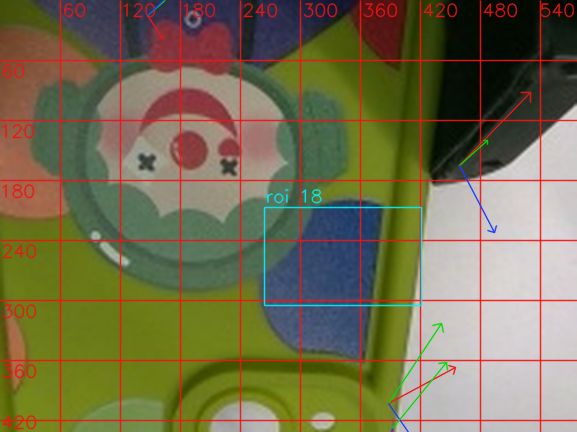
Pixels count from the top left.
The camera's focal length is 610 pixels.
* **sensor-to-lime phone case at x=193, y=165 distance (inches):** 3.3
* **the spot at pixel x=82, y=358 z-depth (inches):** 3.6
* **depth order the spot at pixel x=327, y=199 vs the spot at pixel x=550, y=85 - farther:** spot at pixel x=327, y=199
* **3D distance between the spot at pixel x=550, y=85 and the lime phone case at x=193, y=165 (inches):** 1.8
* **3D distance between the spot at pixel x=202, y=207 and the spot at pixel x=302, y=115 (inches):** 0.7
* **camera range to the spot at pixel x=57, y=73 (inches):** 3.0
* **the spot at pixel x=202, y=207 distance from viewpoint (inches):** 3.3
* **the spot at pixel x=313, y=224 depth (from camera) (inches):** 3.4
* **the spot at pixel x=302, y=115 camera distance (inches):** 3.2
